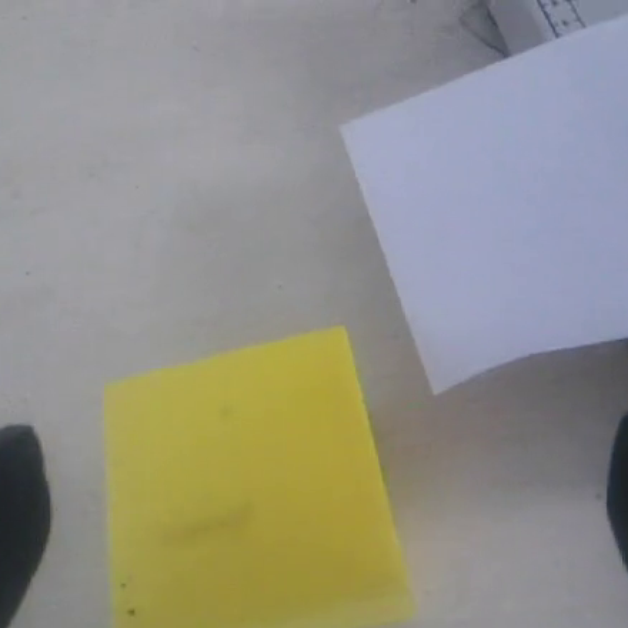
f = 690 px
[INFO] the paper at (587, 191) offset left or right of the jaws: Right: 7.8 centimetres.
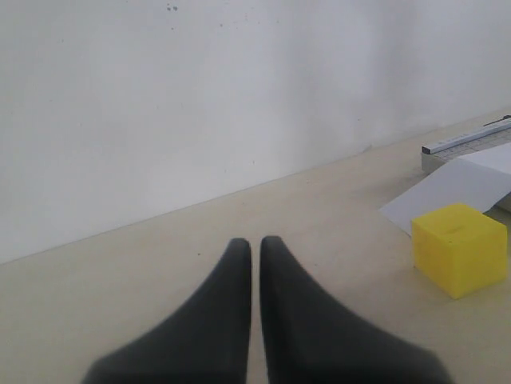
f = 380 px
[INFO] the cube offset left or right of the jaws: Right: 19.2 centimetres.
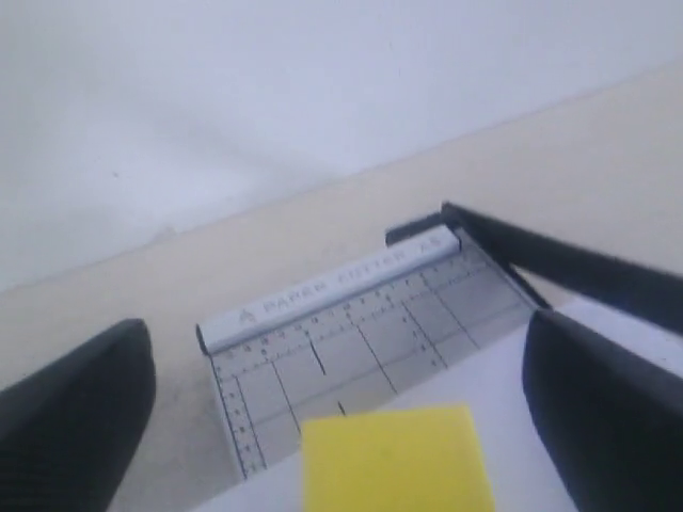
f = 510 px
[INFO] the grey gridded cutter board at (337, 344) offset left or right of the jaws: Right: 0.4 centimetres.
